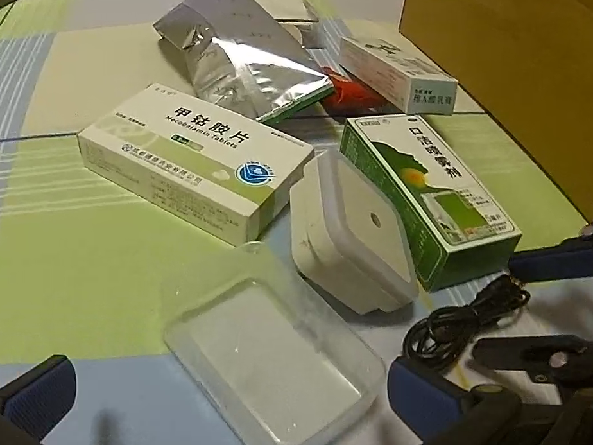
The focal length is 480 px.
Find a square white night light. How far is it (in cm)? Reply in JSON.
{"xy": [351, 238], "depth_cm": 18.6}
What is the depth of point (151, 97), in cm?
29.5
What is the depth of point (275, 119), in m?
0.302
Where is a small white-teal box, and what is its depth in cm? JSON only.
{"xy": [396, 75], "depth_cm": 29.4}
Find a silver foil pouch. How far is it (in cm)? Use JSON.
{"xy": [242, 54], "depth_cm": 30.5}
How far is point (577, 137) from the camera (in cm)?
27.1
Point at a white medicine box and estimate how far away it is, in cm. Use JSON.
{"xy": [190, 162], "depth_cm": 25.4}
